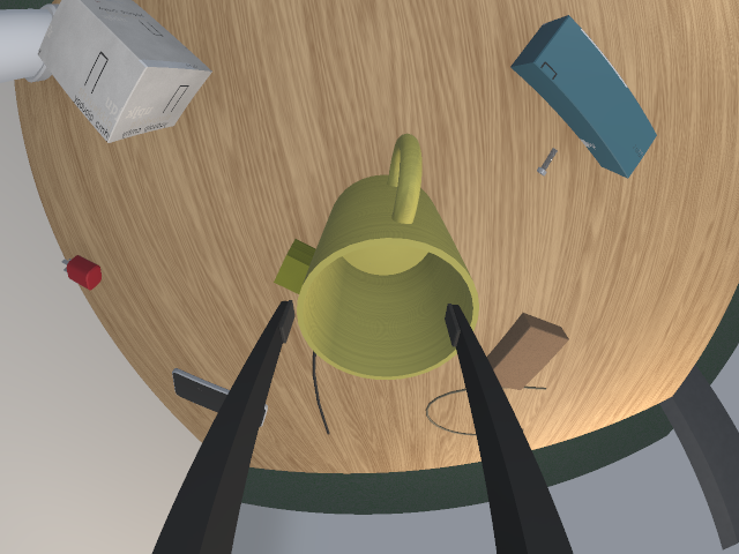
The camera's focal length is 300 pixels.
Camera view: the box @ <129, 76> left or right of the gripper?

Left, as far as I can tell.

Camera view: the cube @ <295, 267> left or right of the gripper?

Left, as far as I can tell.

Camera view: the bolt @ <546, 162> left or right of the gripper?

Right, as far as I can tell.

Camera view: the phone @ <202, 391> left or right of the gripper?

Left, as far as I can tell.

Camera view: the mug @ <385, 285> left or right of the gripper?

Right, as far as I can tell.

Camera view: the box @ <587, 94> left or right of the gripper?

Right, as far as I can tell.

